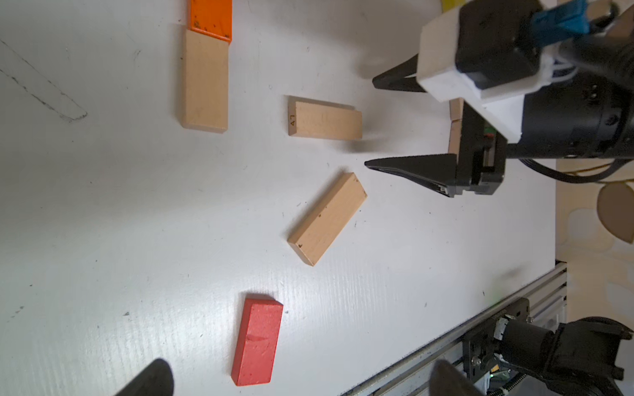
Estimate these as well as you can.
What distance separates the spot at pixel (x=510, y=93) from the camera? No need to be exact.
15 cm
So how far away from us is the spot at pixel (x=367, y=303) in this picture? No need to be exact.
30 cm
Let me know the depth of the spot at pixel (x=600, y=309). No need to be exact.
60 cm
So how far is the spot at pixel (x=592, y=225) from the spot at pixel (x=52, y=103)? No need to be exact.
84 cm
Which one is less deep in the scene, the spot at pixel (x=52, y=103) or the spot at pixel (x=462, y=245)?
the spot at pixel (x=52, y=103)
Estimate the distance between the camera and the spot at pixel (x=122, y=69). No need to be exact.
18 cm
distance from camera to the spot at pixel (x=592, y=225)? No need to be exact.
60 cm
